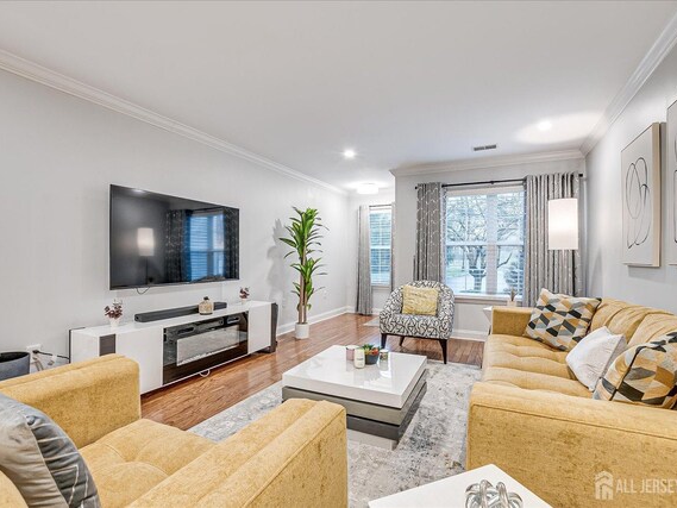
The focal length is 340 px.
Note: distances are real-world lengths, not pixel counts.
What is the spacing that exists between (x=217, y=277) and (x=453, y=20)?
3.25 m

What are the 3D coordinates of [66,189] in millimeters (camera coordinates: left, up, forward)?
(2133, 503, 2696)

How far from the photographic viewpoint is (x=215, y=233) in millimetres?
3916

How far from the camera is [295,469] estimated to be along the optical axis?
2.80 feet

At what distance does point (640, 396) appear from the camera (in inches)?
48.0

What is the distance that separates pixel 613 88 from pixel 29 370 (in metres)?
4.82

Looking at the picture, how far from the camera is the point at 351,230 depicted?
714 cm

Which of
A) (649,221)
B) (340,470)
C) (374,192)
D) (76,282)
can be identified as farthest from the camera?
(374,192)

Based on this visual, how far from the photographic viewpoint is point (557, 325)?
2.69m

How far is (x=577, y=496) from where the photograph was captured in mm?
1099

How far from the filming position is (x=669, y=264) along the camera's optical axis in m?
2.07

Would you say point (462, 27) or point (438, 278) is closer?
point (462, 27)

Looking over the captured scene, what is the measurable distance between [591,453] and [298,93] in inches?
114

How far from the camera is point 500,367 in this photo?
220cm

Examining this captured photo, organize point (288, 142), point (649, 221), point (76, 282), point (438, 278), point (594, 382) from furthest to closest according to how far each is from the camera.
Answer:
point (438, 278) → point (288, 142) → point (76, 282) → point (649, 221) → point (594, 382)

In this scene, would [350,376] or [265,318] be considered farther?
[265,318]

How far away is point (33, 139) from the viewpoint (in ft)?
8.28

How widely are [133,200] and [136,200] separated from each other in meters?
0.02

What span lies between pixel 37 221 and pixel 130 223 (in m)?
0.62

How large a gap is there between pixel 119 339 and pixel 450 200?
4406 millimetres

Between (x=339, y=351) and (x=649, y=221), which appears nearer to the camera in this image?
(x=649, y=221)

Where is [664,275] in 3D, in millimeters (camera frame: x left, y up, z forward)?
(-2075, -136, 2168)

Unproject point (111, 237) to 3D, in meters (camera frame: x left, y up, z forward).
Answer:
(1.90, 0.14, 2.88)
